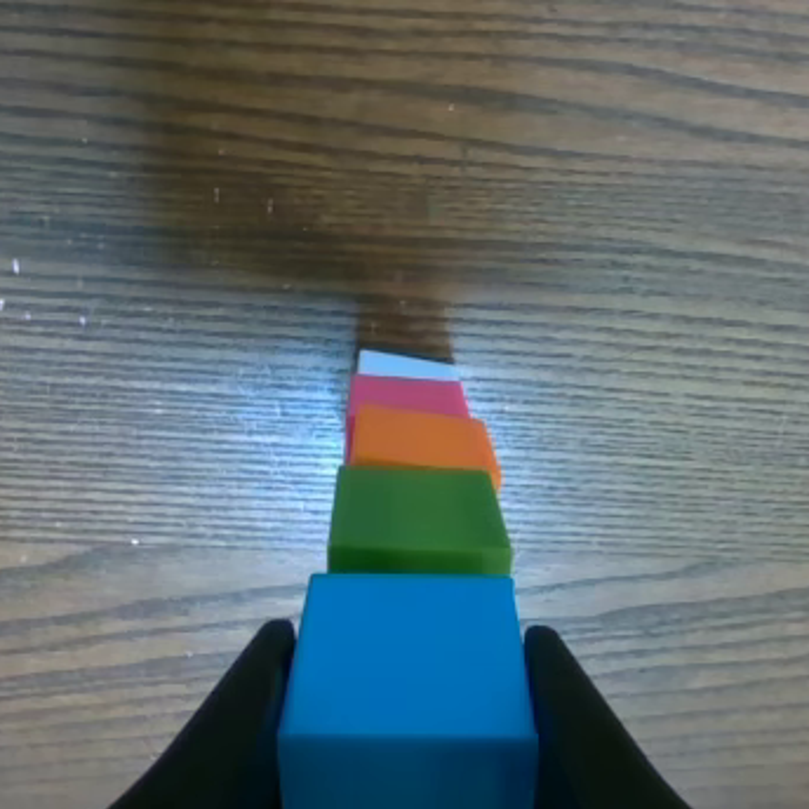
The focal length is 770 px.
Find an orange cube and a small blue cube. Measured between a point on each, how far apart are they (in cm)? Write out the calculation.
Orange cube: pixel (403, 438), depth: about 14.5 cm
Small blue cube: pixel (410, 737), depth: about 7.4 cm
Difference across the image: about 2.8 cm
Depth difference = 14.5 - 7.4 = 7.1 cm
Distance = sqrt(difference across the image^2 + depth difference^2) = sqrt(2.8^2 + 7.1^2) = 7.6 cm
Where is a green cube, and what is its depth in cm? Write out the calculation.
Location: (419, 525)
Edge pixels: (333, 519), (502, 522)
Apparent size = sqrt((502 - 333)^2 + (522 - 519)^2) = 169 px
Actual size: about 2.6 cm
Depth = focal length * actual size / apparent size = 770 * 2.6 / 169 = 11.8 cm
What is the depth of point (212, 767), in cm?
6.9
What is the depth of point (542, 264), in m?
0.196
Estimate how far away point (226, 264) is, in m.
0.193
